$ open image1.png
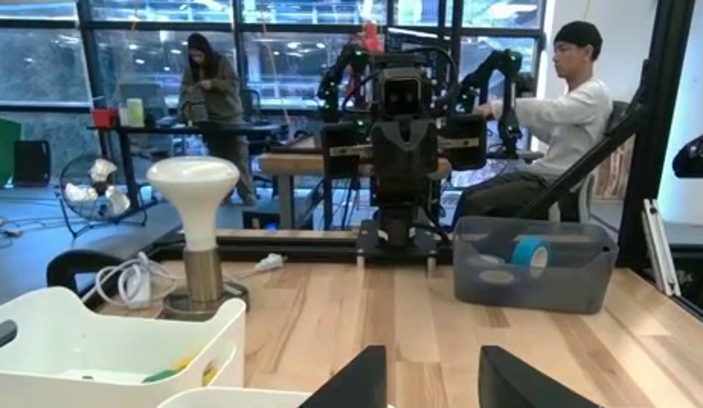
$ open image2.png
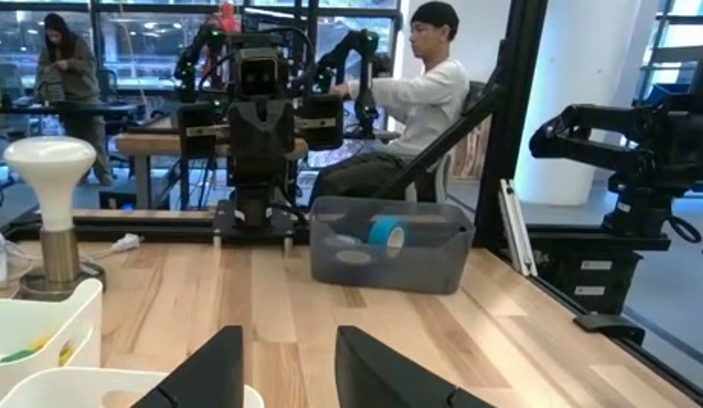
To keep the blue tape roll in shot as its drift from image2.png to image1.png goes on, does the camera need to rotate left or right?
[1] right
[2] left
[1]
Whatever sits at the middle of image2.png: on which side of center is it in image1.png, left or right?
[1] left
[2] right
[2]
